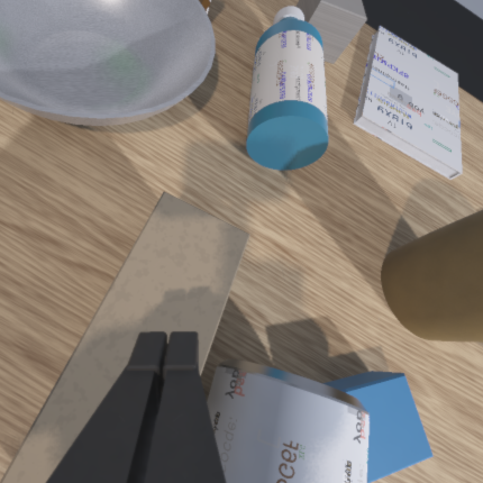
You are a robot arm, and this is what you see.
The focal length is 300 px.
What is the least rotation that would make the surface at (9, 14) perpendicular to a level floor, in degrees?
49 deg
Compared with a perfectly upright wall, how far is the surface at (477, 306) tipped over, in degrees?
2 deg
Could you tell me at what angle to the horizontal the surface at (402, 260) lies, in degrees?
86 deg
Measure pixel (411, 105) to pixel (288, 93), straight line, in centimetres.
21.6 cm
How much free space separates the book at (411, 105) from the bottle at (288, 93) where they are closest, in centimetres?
6.5 cm
